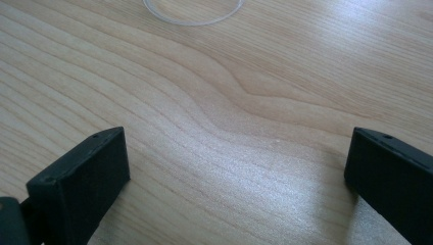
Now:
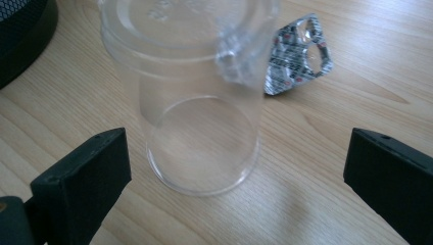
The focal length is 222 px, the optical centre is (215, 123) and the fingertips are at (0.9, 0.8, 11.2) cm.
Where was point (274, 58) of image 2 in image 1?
out of view
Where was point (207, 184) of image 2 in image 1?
[200, 18]
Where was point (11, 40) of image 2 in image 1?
out of view
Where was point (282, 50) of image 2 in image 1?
out of view
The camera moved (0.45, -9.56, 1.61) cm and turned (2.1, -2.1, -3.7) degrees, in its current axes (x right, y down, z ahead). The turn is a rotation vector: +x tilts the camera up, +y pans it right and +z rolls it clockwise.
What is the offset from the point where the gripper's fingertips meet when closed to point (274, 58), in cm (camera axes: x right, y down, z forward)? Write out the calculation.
In image 1: out of view, so can't triangulate
Estimated depth ~ 16.5 cm
Right of the camera = (x - centre x) * depth / focal length = (274 - 215) * 16.5 / 222 = 4.4 cm
Down from the camera = (y - centre y) * depth / focal length = (58 - 123) * 16.5 / 222 = -4.8 cm
From the fingertips = (right, down, depth) - fingertips = (4.4, -4.8, 16.5) - (0.9, 0.8, 11.2) = (3.5, -5.6, 5.3) cm
Between the fingers? no
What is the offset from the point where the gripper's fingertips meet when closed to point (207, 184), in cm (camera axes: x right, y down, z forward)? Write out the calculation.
In image 1: (200, 18)
Lens distortion: small
Corrected for the turn = (200, 18) rotated by (-2.1, 2.1, 3.7) degrees = (215, 27)
Parallax in y = 27 - 184 = -157 px
Pixels from centre = 27 - 123 = -96 px
Depth = (focal length * move down - pixels from centre * move ahead) / parallax = (222 * (-9.56) - (-96) * 1.61) / (-157) = (-2122.32 - (-154.56)) / (-157) = -1967.76 / (-157) = 12.5 cm
Right of the camera = (x - centre x) * depth / focal length = (207 - 215) * 12.5 / 222 = -0.5 cm
Down from the camera = (y - centre y) * depth / focal length = (184 - 123) * 12.5 / 222 = 3.4 cm
From the fingertips = (right, down, depth) - fingertips = (-0.5, 3.4, 12.5) - (0.9, 0.8, 11.2) = (-1.4, 2.6, 1.3) cm
Between the fingers? no
